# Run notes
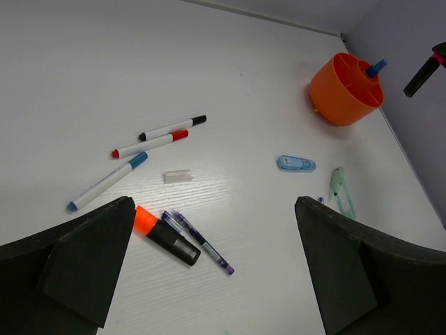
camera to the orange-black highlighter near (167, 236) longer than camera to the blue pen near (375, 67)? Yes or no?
No

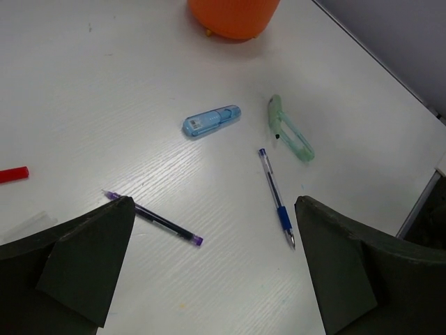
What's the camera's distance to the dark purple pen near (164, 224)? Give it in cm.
29.4 centimeters

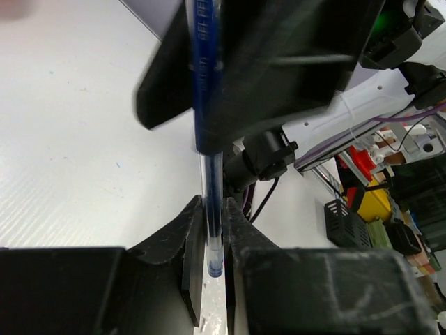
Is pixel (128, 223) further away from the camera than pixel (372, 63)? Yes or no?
Yes

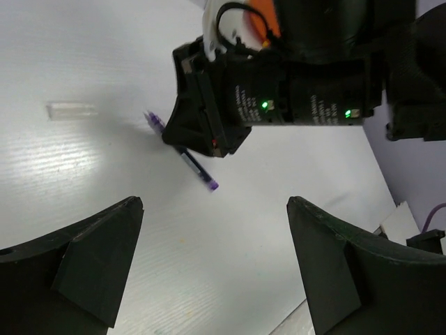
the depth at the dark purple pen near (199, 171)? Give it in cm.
31.9 centimeters

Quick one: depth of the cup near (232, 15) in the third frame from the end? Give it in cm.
39.8 centimeters

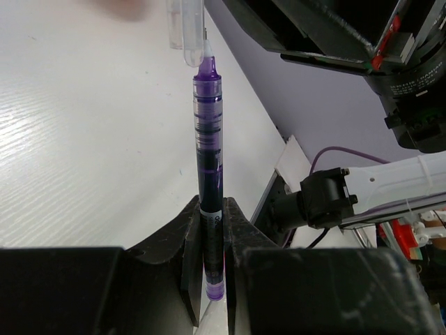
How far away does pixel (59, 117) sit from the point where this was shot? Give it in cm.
26.6 centimeters

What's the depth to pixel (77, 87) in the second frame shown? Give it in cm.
33.8 centimeters

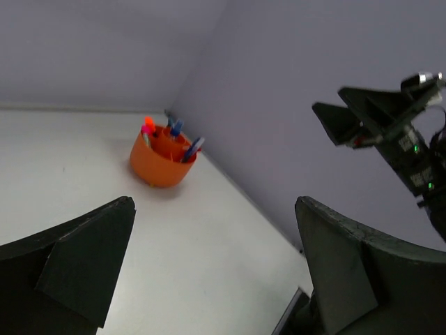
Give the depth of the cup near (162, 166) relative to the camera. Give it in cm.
61.3 centimeters

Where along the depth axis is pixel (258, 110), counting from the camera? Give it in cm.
86.6 centimeters

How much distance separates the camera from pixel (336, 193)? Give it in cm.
78.0 centimeters

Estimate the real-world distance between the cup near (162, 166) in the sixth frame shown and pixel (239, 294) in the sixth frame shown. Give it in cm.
31.7 centimeters

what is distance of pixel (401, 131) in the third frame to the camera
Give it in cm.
83.4 centimeters

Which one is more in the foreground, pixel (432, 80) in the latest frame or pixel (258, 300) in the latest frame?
Pixel (432, 80) in the latest frame

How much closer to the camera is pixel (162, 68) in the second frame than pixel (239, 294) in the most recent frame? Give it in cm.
16.7 centimeters

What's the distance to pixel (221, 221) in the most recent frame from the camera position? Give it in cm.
70.3 centimeters

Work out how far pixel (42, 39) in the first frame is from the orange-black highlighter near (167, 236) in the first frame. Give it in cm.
34.2 centimeters

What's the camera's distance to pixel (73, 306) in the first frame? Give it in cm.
9.2 centimeters

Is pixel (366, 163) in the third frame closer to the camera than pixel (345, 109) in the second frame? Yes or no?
No

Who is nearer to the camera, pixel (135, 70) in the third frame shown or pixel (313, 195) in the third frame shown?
Pixel (135, 70) in the third frame shown

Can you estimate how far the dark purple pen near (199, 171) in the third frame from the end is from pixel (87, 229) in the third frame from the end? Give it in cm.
22.5 centimeters

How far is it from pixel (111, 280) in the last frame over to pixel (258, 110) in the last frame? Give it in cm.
79.9 centimeters

